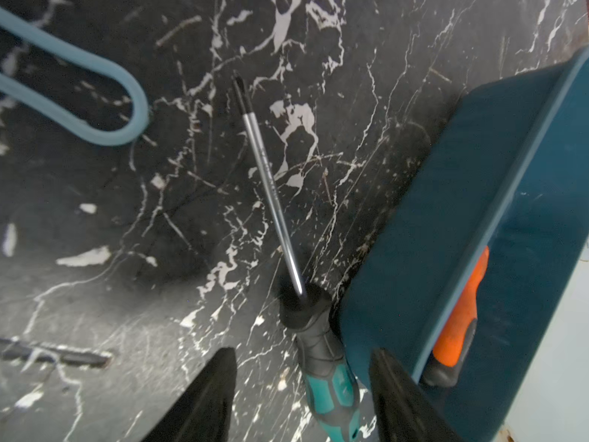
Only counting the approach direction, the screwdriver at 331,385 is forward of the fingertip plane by 21 mm.
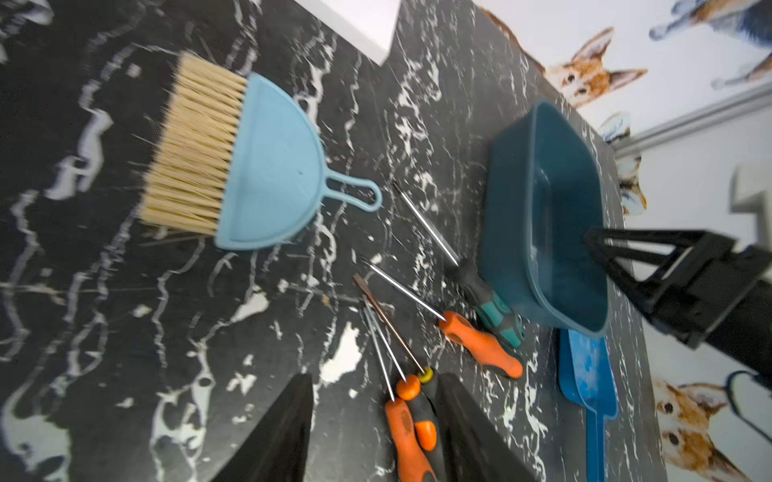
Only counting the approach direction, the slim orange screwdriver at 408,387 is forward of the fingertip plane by 75 mm.
